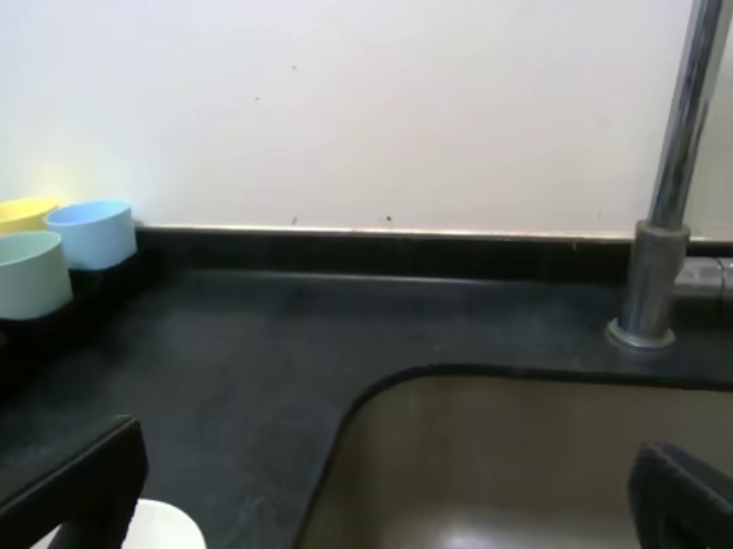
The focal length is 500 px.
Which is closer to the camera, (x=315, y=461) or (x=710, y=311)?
(x=315, y=461)

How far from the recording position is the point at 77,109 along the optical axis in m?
0.524

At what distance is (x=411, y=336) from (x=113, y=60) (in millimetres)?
392

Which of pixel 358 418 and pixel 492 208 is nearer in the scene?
pixel 358 418

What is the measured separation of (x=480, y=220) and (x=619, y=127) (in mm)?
150

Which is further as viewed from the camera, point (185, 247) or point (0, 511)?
point (185, 247)

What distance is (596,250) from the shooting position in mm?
472

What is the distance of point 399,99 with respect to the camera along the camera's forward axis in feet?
1.524

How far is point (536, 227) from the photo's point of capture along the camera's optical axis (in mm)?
494

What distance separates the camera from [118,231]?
491mm

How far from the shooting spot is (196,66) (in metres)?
0.484

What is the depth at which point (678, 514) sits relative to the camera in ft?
0.261

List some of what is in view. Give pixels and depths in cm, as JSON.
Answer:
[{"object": "plain white wall", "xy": [358, 105], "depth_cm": 47.4}, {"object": "tall chrome tap", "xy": [672, 182], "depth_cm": 34.9}]

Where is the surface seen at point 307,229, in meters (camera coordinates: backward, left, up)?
(-0.534, 0.061, 0.047)

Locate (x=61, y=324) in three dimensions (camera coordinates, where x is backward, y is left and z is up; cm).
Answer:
(-41.9, 25.0, -4.1)

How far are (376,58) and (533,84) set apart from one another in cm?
14.3

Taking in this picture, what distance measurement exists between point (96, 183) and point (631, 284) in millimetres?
543

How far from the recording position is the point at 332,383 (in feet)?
1.211
